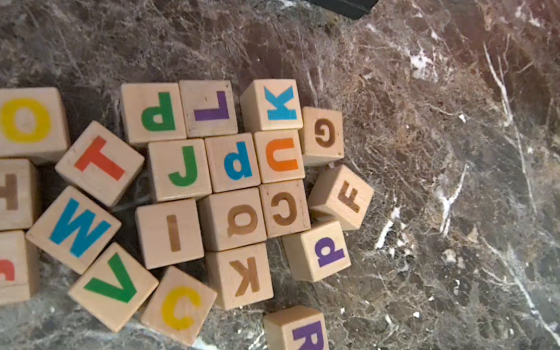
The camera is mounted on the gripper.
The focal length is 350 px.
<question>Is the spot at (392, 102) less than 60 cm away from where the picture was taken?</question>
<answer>Yep.</answer>
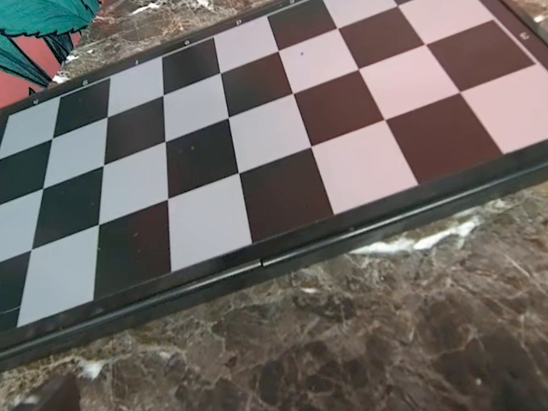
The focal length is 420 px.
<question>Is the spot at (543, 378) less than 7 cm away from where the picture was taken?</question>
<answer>Nope.</answer>
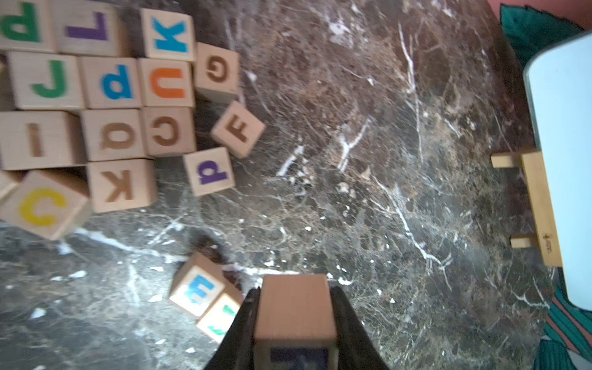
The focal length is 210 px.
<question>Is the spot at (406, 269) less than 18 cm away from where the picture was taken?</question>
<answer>Nope.</answer>
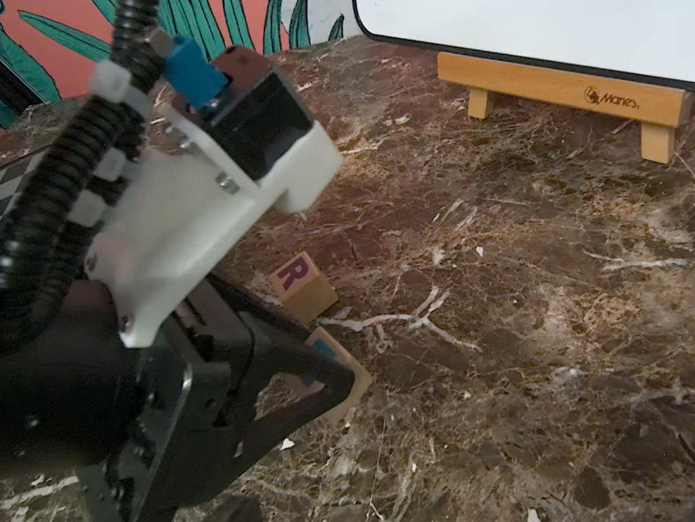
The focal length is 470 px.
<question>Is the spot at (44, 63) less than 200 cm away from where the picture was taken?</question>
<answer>Yep.</answer>
